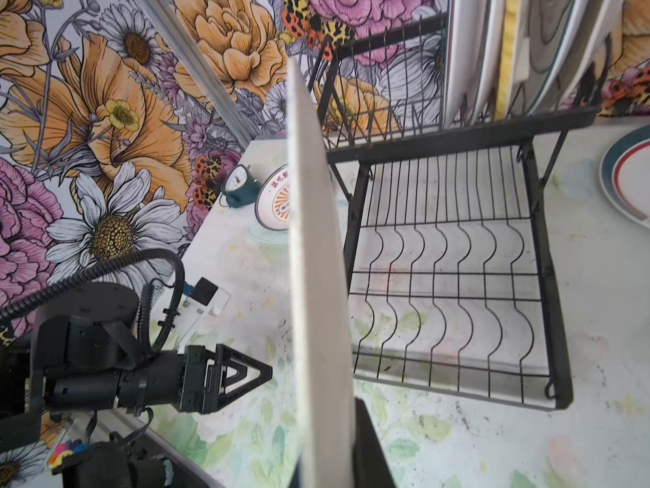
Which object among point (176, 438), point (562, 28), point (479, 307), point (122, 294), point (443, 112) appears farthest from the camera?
point (176, 438)

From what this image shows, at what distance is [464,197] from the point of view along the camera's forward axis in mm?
474

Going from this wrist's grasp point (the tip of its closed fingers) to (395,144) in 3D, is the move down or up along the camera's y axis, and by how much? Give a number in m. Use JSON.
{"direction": "up", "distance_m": 0.147}

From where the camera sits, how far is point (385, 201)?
544 millimetres

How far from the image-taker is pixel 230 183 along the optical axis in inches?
27.79

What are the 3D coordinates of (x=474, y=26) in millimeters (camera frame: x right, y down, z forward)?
(108, -146, 198)

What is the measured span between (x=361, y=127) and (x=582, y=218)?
0.501m

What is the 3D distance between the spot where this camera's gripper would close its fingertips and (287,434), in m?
0.391

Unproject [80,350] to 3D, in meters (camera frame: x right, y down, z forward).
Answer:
(-0.214, 0.087, 0.248)

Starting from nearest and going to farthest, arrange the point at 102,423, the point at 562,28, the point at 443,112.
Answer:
1. the point at 562,28
2. the point at 443,112
3. the point at 102,423

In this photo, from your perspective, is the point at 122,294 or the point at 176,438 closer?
the point at 122,294

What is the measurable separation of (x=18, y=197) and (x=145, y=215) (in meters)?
0.204

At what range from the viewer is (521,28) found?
18.9 centimetres

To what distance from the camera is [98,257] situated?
62.1cm

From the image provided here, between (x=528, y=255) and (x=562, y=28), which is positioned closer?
(x=562, y=28)

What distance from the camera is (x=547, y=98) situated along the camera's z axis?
217 mm

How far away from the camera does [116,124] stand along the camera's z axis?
2.058 feet

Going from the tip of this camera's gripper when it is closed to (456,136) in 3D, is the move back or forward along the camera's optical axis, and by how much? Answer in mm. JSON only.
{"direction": "forward", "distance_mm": 160}

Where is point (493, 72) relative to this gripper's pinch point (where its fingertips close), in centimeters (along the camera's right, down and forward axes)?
(12.5, -17.7, 11.7)

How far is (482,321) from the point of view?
373mm

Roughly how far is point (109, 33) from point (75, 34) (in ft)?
0.203

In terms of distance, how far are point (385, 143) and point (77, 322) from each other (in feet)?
1.034

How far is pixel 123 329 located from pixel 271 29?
2.009ft

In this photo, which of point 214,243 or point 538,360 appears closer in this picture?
point 538,360

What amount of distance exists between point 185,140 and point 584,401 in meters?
0.920

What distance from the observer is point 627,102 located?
447 millimetres

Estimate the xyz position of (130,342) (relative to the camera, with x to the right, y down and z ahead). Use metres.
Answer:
(-0.185, 0.088, 0.268)
